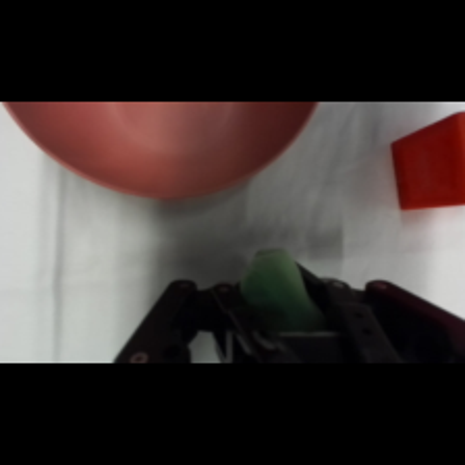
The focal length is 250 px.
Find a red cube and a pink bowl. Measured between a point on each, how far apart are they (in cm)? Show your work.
Red cube: at (430, 160), depth ~ 16.7 cm
Pink bowl: at (156, 146), depth ~ 18.0 cm
Offset across the image ~ 18.7 cm
Depth offset = 18.0 - 16.7 = 1.3 cm
Distance = sqrt(offset across the image**2 + depth offset**2) = sqrt(18.7**2 + 1.3**2) = 18.7 cm
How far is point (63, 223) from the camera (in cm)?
17.8
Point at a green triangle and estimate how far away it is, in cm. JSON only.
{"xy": [272, 285], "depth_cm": 11.6}
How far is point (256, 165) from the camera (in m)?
0.138
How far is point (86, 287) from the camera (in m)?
0.180
